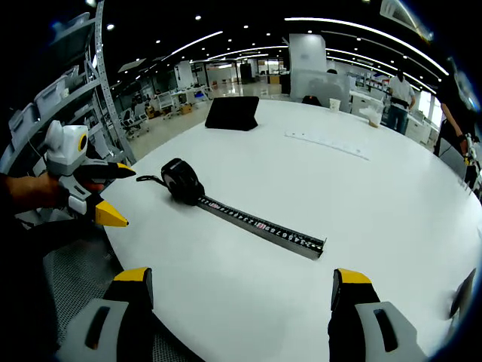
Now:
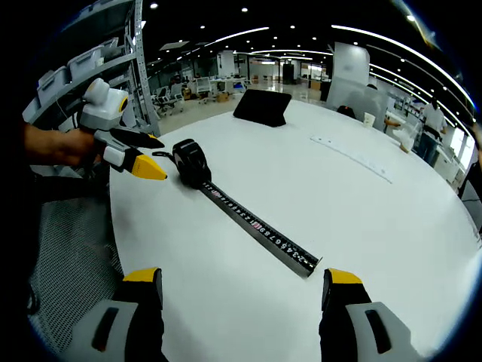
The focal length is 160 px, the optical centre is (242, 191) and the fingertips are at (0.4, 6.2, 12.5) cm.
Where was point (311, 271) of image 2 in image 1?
[320, 252]
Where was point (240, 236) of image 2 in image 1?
[246, 238]
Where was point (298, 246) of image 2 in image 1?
[303, 235]
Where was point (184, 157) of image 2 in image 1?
[176, 177]
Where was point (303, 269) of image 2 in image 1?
[312, 252]
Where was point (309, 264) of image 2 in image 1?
[317, 246]
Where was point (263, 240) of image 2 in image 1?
[271, 237]
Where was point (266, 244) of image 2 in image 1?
[274, 239]
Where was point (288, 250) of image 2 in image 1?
[295, 239]
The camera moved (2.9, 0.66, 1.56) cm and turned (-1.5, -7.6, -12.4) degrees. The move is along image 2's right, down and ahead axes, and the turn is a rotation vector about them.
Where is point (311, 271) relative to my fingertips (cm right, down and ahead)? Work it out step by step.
Match in image 1: (320, 252)
Lens distortion: noticeable, but triangulation still works here
Without the rotation = (320, 252) rotated by (1.5, 7.6, 12.4) degrees = (331, 270)
Disparity in x = 331 - 311 = 20 px
Pixels from centre = 331 - 242 = 89 px
Depth = (focal length · move right - pixels from centre · move ahead) / disparity = (160 · 2.9 - 89 · 1.56) / 20 = (464 - 138.84) / 20 = 325.16 / 20 = 16.3 cm
Right of the camera ≈ 8.3 cm
Down from the camera ≈ 9.7 cm
From the fingertips = (right, down, depth) - fingertips = (8.3, 9.7, 16.3) - (0.4, 6.2, 12.5) = (7.9, 3.5, 3.8) cm
Between the fingers? no
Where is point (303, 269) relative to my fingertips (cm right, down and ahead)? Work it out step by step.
Match in image 1: (312, 252)
Lens distortion: noticeable, but triangulation still works here
Without the rotation = (312, 252) rotated by (1.5, 7.6, 12.4) degrees = (322, 268)
Disparity in x = 322 - 303 = 19 px
Pixels from centre = 322 - 242 = 80 px
Depth = (focal length · move right - pixels from centre · move ahead) / disparity = (160 · 2.9 - 80 · 1.56) / 19 = (464 - 124.8) / 19 = 339.2 / 19 = 17.9 cm
Right of the camera ≈ 7.8 cm
Down from the camera ≈ 10.1 cm
From the fingertips = (right, down, depth) - fingertips = (7.8, 10.1, 17.9) - (0.4, 6.2, 12.5) = (7.4, 3.9, 5.4) cm
Between the fingers? no
